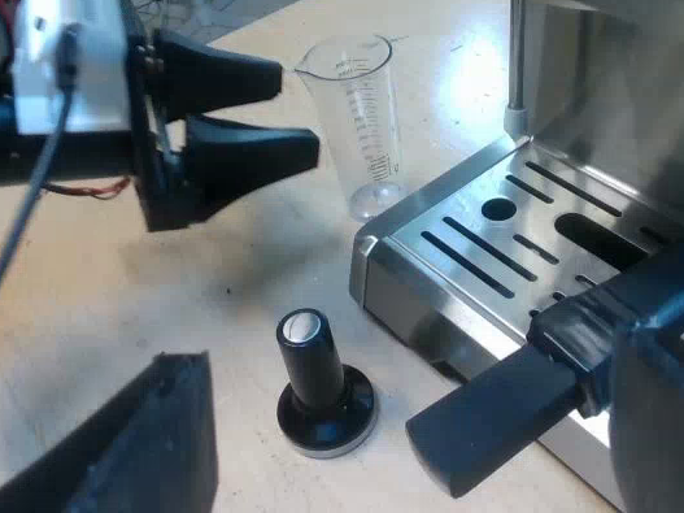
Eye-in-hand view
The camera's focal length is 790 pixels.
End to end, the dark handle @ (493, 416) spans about 48 mm.
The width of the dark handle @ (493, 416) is 22 mm.
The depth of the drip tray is 416 mm.
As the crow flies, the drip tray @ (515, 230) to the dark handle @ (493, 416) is 211 mm.
